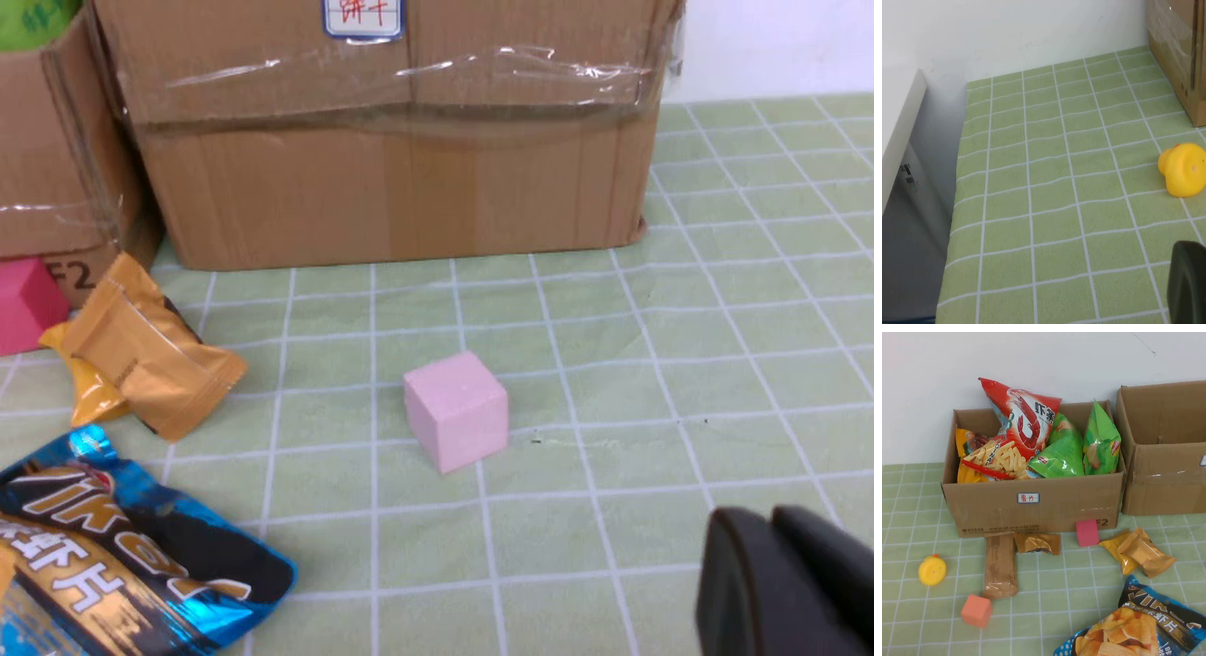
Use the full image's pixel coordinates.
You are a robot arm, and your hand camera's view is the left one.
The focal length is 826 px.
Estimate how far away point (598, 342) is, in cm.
45.1
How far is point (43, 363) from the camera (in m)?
0.453
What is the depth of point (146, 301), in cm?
40.0
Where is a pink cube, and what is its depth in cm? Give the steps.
Location: (458, 411)
Edges: (438, 360), (478, 459)
Apparent size = sqrt((478 - 438)^2 + (459 - 360)^2) = 107 px
Real size: about 5.0 cm
Depth = focal length * real size / apparent size = 826 * 5.0 / 107 = 38.6 cm
